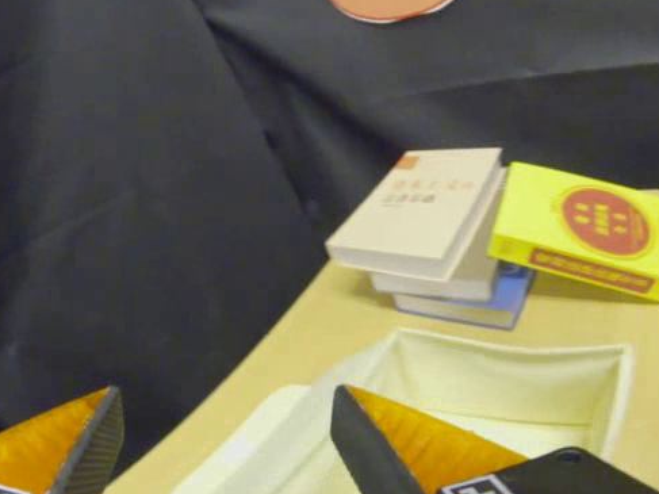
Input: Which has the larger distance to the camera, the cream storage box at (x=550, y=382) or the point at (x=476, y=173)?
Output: point at (x=476, y=173)
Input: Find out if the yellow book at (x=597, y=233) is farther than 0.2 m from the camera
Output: yes
